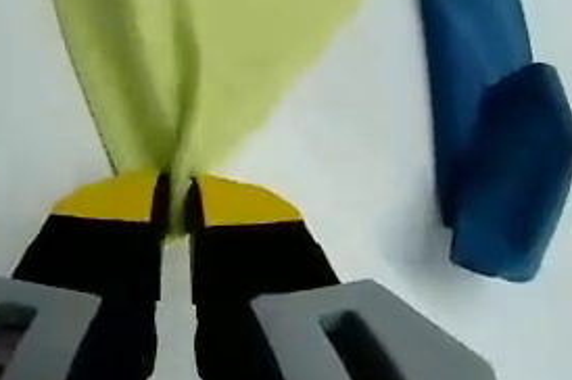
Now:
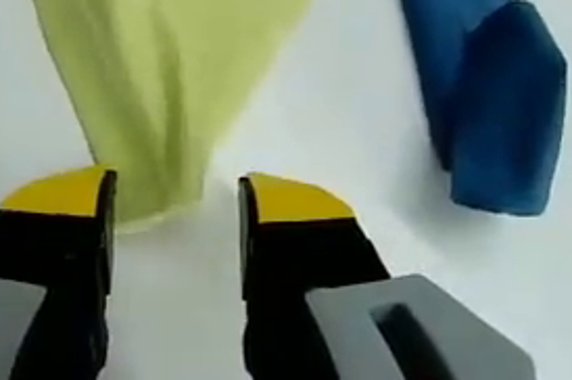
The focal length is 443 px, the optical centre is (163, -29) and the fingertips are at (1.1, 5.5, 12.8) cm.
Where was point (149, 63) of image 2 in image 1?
[172, 79]
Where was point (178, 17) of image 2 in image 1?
[203, 31]
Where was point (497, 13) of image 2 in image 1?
[518, 73]
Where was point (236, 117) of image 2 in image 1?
[248, 137]
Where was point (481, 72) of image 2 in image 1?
[496, 133]
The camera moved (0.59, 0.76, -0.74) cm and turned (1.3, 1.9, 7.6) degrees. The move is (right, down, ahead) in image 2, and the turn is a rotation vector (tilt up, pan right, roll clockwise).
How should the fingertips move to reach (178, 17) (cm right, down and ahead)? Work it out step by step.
Same point in image 1: (203, 31)
Lens distortion: small
Without the rotation = (203, 31) rotated by (-1.3, -1.9, -7.6) degrees = (197, 36)
Disparity in x = 197 - 178 = 19 px
Pixels from centre = 197 - 163 = 34 px
Depth = (focal length · move right - pixels from centre · move ahead) / disparity = (443 · 0.59 - 34 · (-0.74)) / 19 = (261.37 - (-25.16)) / 19 = 286.53 / 19 = 15.1 cm
Right of the camera = (x - centre x) · depth / focal length = (178 - 163) · 15.1 / 443 = 0.5 cm
Down from the camera = (y - centre y) · depth / focal length = (17 - (-29)) · 15.1 / 443 = 1.6 cm
Offset = (right, down, depth) - fingertips = (0.5, 1.6, 15.1) - (1.1, 5.5, 12.8) = (-0.6, -3.9, 2.3) cm
If I closed now, would that point be between the fingertips? no
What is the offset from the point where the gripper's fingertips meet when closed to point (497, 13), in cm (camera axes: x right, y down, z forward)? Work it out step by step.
Same point in image 1: (518, 73)
Lens distortion: too large to triangulate
Depth ≈ 14.4 cm
Right of the camera ≈ 13.8 cm
Down from the camera ≈ 1.8 cm
Offset = (right, down, depth) - fingertips = (13.8, 1.8, 14.4) - (1.1, 5.5, 12.8) = (12.7, -3.7, 1.6) cm
If I closed now, would that point be between the fingertips? no
